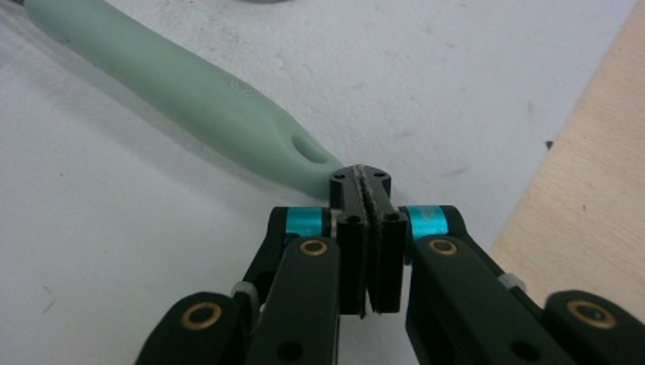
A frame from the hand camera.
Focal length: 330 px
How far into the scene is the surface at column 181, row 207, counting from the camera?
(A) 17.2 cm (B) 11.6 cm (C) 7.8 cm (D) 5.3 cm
(B) 11.6 cm
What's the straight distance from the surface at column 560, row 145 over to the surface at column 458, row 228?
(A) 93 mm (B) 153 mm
(A) 93 mm
